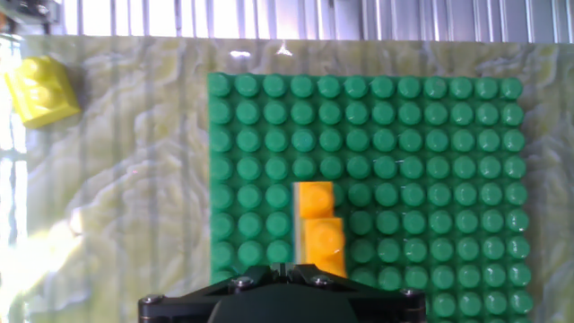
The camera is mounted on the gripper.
How far away from the viewer does the surface at <246, 166> sit? Roughly is fine.

About 46cm

Judging from the image, how far is the surface at <428, 39> from the surface at <412, 18>? Roughly is fine.

About 4cm

Can you tell how far the surface at <121, 260> is from the camera? Roughly is fine.

About 50cm

Looking at this photo, what's the depth of the surface at <428, 39>? Roughly is fine.

About 56cm

Is the camera closer to the surface at <334, 175> than to the surface at <412, 18>?

Yes

How far does the camera sit from the surface at <320, 153>? Roughly is fine.

About 47cm

